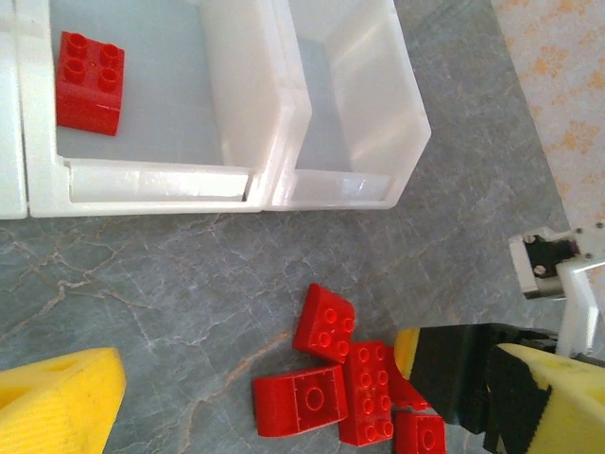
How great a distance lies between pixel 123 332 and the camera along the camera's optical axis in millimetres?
196

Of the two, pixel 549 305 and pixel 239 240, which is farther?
pixel 549 305

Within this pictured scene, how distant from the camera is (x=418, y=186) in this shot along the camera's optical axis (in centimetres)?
37.6

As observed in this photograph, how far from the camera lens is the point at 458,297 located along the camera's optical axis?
36.1 centimetres

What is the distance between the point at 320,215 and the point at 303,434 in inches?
6.07

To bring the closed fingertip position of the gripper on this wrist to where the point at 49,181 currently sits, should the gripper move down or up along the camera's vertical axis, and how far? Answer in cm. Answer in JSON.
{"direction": "up", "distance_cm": 5.5}

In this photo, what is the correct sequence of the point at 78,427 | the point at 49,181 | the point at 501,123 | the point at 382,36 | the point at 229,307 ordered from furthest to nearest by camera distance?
1. the point at 501,123
2. the point at 382,36
3. the point at 229,307
4. the point at 49,181
5. the point at 78,427

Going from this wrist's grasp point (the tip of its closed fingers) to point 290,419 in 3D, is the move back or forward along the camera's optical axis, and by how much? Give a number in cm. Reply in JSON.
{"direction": "forward", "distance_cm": 11.8}

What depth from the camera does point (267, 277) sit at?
0.253 m

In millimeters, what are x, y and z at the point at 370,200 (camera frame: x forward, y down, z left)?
(282, -20, -55)

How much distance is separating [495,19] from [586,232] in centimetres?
60.2

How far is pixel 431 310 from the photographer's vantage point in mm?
335

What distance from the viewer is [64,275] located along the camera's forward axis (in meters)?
0.189

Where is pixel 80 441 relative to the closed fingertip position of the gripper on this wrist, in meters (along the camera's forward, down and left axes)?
(-0.015, 0.011, 0.048)

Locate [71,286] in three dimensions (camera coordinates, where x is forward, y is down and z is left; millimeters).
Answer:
(189, 30, 116)

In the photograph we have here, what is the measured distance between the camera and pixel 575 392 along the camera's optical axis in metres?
0.066

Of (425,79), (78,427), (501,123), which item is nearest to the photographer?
(78,427)

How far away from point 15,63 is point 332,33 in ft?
0.856

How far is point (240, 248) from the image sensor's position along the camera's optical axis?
248 mm

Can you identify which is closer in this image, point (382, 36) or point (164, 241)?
point (164, 241)

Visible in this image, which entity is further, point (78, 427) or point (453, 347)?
point (453, 347)

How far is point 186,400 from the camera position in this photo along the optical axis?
0.204 metres

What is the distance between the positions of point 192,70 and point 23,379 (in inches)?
9.28

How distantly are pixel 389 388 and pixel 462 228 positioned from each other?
20.9 cm

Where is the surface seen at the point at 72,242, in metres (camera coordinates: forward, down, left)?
(0.195, 0.008, 0.119)

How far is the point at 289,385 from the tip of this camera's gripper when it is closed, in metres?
0.136

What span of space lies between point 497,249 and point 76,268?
41.8cm
